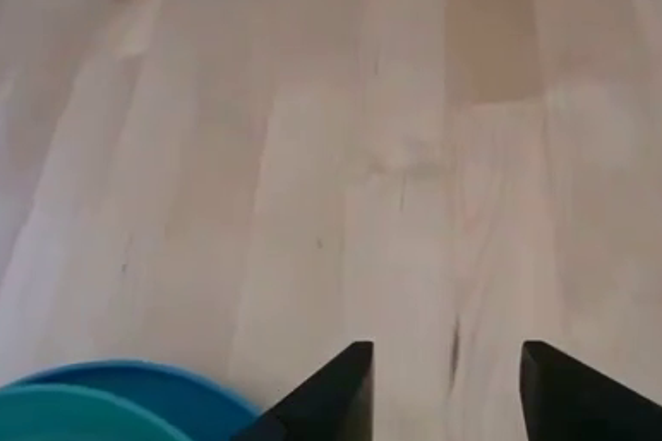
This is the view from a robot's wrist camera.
Before approaching the teal plate at [14, 433], the arm must first move 0.155 meters left and 0.076 meters down.
The z-distance from the camera to the teal plate at [14, 433] is 0.210 meters.
